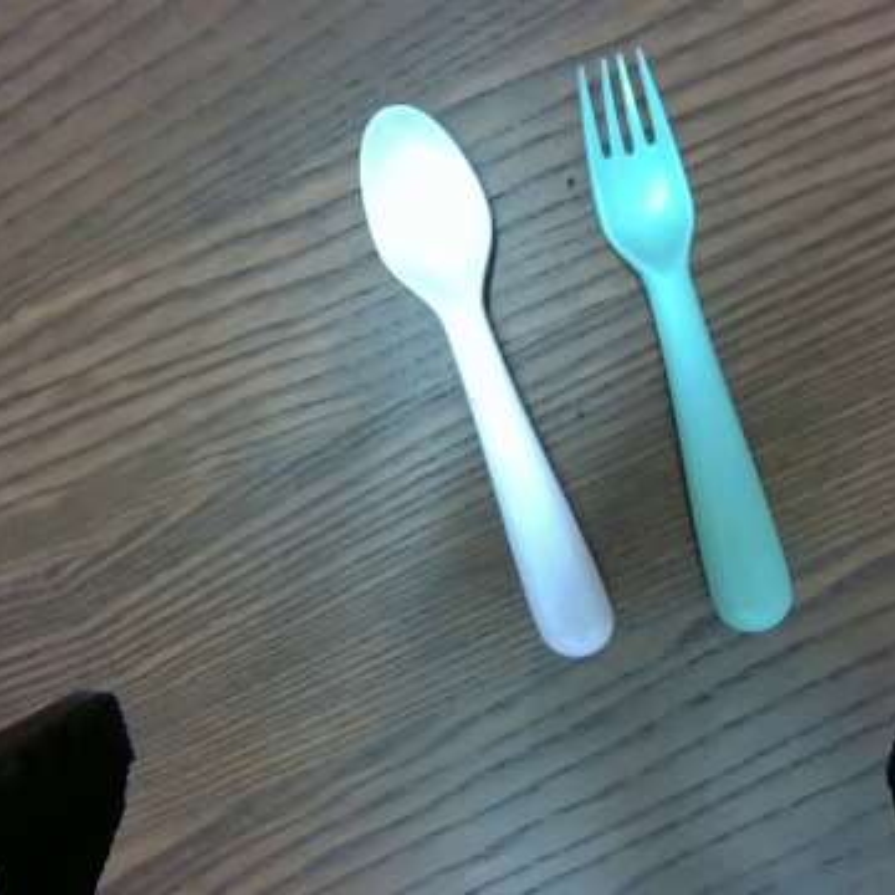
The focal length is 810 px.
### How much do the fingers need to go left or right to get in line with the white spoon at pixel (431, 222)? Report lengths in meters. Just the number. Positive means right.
-0.019

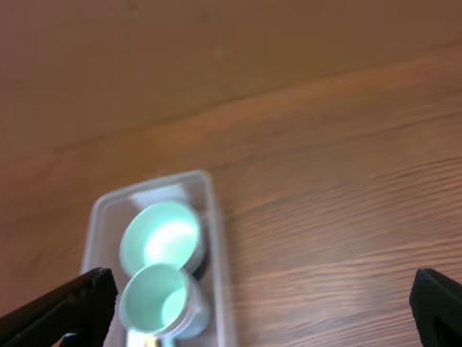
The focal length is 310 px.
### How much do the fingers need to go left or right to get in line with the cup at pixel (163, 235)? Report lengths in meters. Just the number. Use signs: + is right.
-0.155

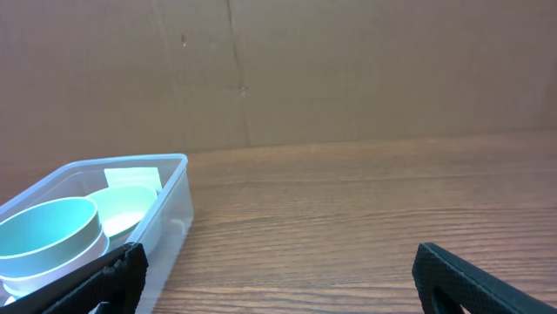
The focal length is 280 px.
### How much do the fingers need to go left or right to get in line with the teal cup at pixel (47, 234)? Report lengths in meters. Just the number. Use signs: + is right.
-0.212

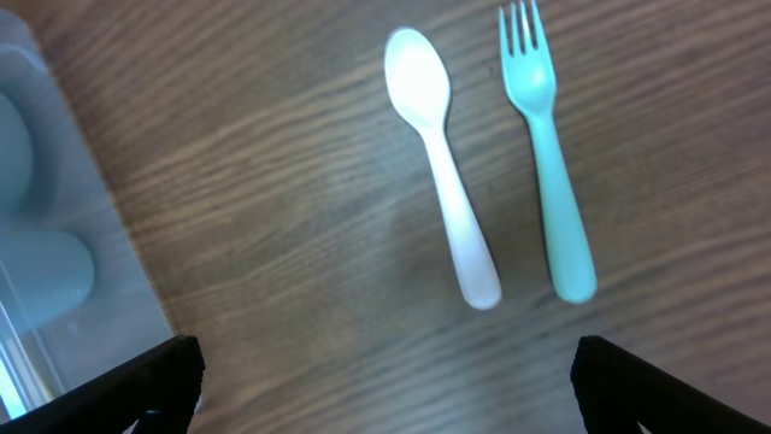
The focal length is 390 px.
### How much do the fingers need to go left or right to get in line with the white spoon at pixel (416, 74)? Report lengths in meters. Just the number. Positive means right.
0.017

